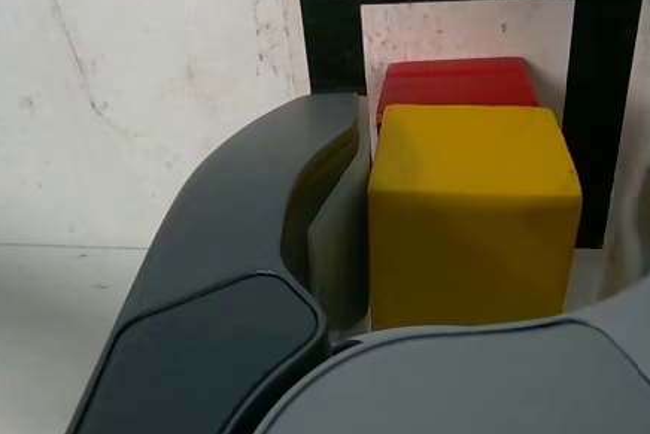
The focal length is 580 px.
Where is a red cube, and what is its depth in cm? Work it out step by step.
Pixel: (459, 82)
Edge pixels: (378, 98), (527, 74)
Apparent span = √((527 − 378)² + (98 − 74)²) = 151 px
Real span ≈ 4.2 cm
Distance from the camera = focal length × real span / apparent span = 580 × 4.2 / 151 = 16.1 cm
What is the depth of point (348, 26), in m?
0.174
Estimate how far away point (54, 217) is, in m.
0.228
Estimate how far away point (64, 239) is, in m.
0.233
